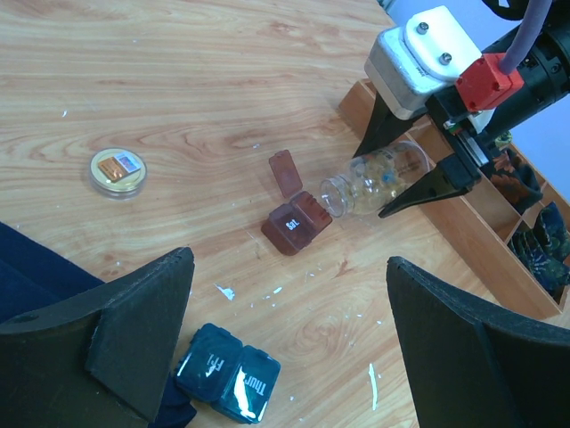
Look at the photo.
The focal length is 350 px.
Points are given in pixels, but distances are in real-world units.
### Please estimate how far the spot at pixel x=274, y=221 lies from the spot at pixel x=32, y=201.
My estimate is 16.9cm.

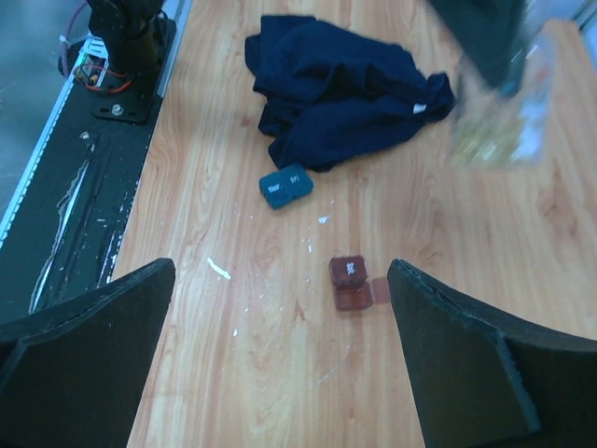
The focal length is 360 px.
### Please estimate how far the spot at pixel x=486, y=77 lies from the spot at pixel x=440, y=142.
My estimate is 34.2cm.

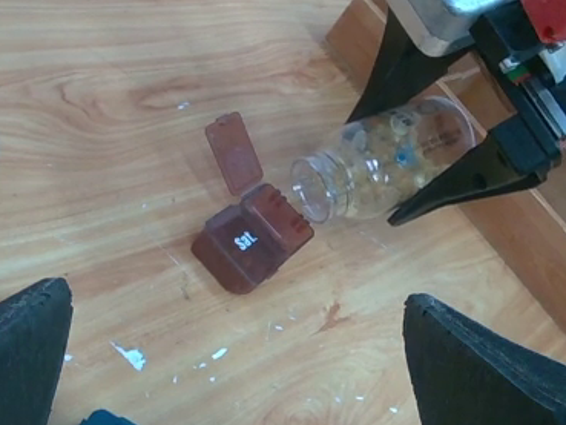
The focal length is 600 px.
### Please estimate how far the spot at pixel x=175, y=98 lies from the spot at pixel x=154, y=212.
My estimate is 8.5cm.

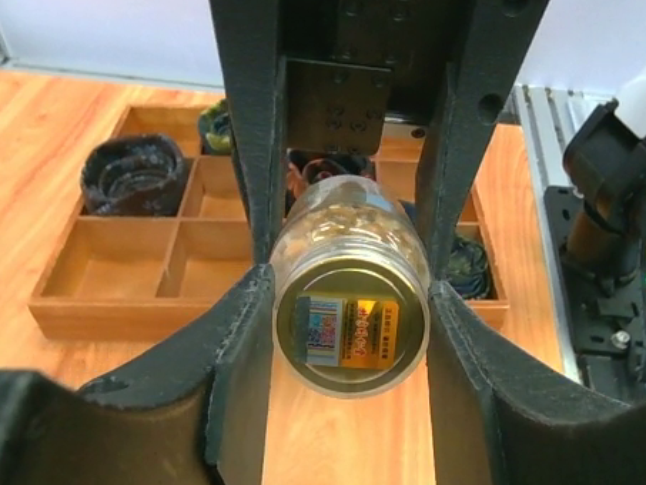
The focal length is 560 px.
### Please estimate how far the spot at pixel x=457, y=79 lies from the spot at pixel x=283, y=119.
My estimate is 5.8cm.

